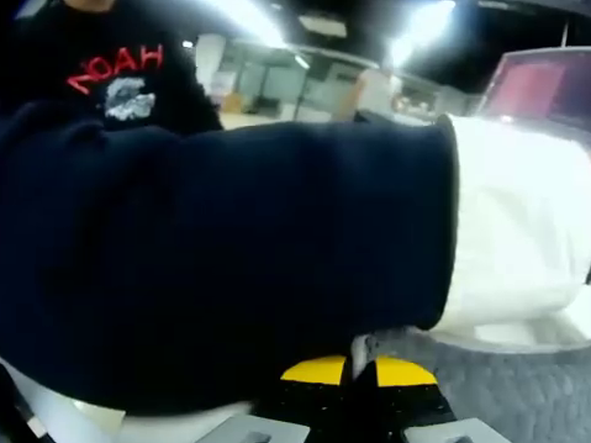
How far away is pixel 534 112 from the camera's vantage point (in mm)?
253

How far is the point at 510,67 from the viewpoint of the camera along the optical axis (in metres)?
0.330

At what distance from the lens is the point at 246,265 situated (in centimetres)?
8.5

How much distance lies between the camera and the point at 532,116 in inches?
10.17

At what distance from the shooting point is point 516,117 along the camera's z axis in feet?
0.981

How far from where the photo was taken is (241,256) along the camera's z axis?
0.280 feet

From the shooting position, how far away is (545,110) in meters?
0.228
